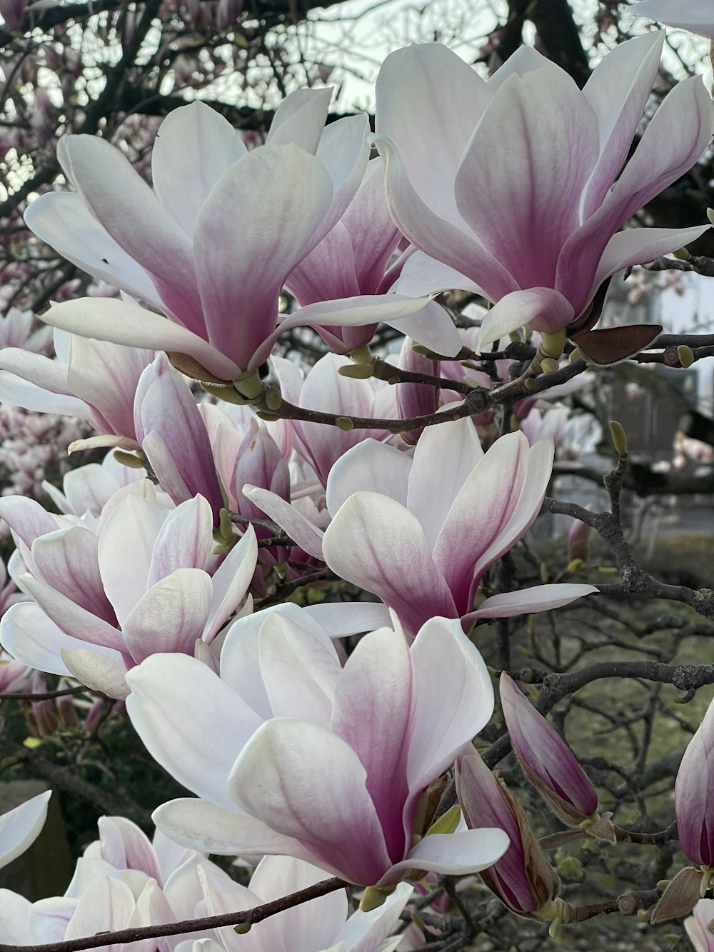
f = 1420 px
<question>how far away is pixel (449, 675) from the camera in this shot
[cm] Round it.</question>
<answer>Close to 41cm.</answer>
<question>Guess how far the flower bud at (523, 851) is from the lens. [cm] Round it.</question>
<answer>Roughly 47cm from the viewpoint.</answer>
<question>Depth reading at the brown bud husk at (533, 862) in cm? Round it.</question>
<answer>Its depth is about 47cm.</answer>
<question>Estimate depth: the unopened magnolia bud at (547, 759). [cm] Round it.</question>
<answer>It's roughly 47cm from the lens.</answer>
